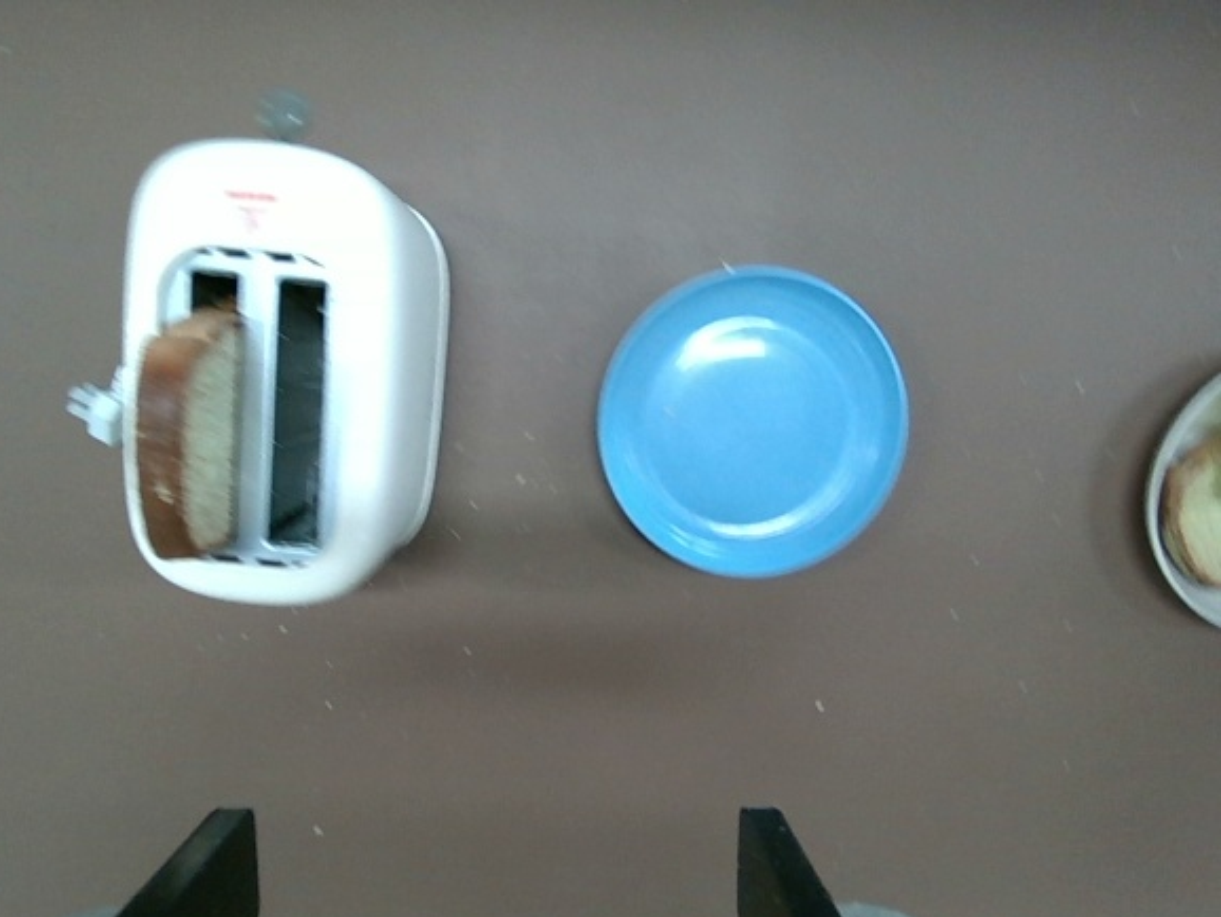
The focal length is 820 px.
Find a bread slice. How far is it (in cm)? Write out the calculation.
Location: (195, 358)
Edges: (181, 557), (193, 312)
Span in the image = sqrt((193 - 181)^2 + (557 - 312)^2) = 245 px
Physical span ≈ 10.5 cm
Depth = focal length * physical span / span in the image = 820 * 10.5 / 245 = 35.1 cm
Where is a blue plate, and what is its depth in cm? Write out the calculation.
Location: (753, 396)
Edges: (598, 421), (907, 421)
Span in the image = 907 - 598 = 309 px
Physical span ≈ 19.8 cm
Depth = focal length * physical span / span in the image = 820 * 19.8 / 309 = 52.5 cm
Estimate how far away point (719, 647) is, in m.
0.58
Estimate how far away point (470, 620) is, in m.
0.57
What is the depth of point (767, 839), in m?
0.13
